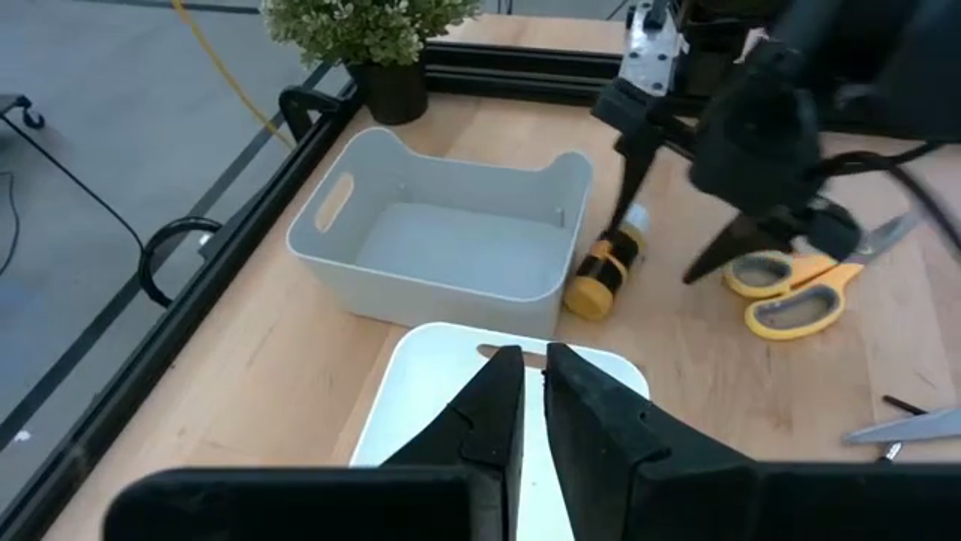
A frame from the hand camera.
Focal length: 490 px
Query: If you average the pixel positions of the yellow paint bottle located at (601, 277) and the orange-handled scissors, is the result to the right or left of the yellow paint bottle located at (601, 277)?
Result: right
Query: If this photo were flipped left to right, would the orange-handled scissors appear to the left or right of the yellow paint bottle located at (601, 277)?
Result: left
